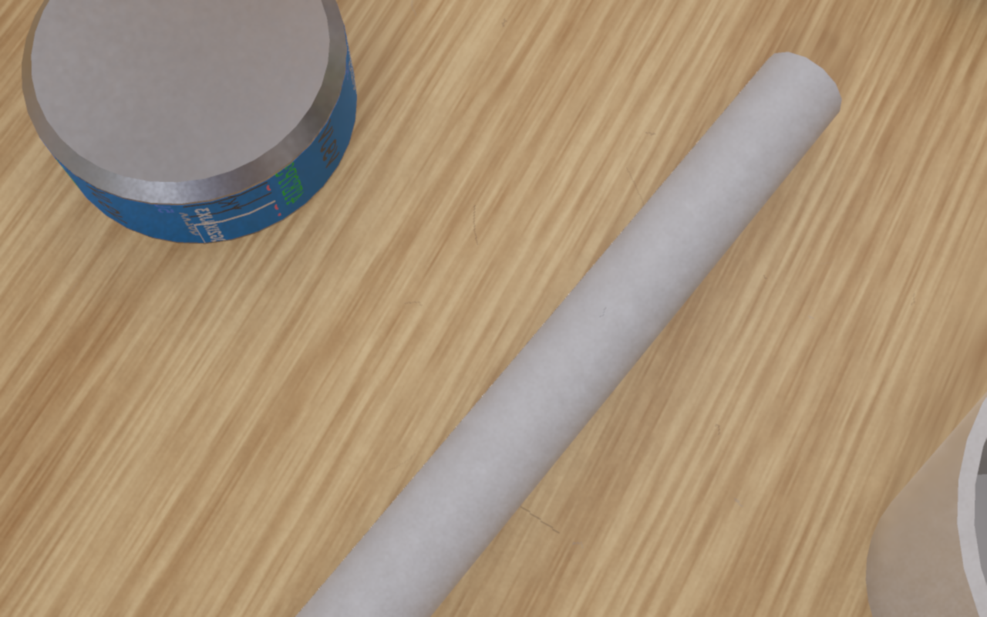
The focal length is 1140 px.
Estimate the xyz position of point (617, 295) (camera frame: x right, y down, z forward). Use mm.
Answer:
(31, -3, 286)

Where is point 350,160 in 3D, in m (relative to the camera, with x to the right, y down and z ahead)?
(-0.041, -0.042, 0.325)

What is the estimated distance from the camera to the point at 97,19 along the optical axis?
0.299 meters

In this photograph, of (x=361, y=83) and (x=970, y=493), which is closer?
(x=970, y=493)

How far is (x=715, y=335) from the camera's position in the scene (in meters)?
0.310

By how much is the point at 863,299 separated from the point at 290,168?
15.9 cm

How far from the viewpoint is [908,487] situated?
0.262m

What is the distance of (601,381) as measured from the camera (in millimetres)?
283

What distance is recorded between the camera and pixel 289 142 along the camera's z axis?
0.289m

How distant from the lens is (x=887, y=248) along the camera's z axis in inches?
12.54

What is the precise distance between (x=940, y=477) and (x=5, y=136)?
0.861ft

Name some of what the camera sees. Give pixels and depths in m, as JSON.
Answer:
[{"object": "can", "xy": [192, 108], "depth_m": 0.291}]

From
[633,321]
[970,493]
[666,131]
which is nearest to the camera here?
[970,493]

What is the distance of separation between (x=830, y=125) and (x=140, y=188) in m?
0.193

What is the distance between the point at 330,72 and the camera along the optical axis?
29.6cm

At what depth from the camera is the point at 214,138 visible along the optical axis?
28.8cm

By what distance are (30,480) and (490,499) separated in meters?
0.121

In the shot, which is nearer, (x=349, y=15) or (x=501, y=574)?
(x=501, y=574)
